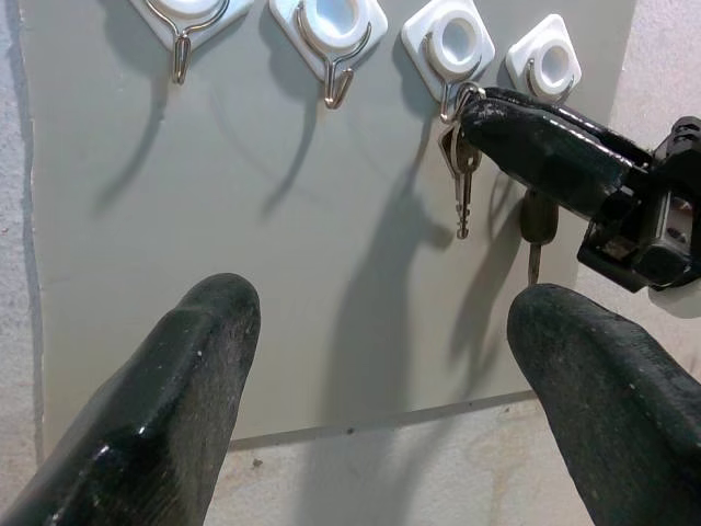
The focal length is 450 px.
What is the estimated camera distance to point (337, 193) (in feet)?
0.688

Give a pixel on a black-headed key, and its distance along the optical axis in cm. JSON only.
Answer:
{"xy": [539, 219], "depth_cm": 23.9}

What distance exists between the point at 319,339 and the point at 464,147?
0.379 ft

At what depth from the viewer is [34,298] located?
0.555 ft

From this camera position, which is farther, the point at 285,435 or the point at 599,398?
the point at 285,435

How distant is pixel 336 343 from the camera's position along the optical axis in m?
0.228

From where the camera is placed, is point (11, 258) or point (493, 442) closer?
point (11, 258)

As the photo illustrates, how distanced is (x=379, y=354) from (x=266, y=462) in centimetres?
8.1

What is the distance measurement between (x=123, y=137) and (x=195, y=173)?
29 millimetres

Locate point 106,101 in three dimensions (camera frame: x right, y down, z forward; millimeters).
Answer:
(-91, -60, 164)

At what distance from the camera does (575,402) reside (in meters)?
0.078

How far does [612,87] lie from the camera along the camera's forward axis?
0.269 metres

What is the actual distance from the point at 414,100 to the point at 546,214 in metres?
0.093

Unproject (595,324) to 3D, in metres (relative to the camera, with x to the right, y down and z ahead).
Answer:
(0.042, 0.011, 0.077)

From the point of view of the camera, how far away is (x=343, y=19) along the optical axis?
0.614 feet

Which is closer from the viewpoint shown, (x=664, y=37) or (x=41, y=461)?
(x=41, y=461)

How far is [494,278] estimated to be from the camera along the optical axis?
0.858 feet

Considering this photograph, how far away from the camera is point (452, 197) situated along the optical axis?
0.237 meters
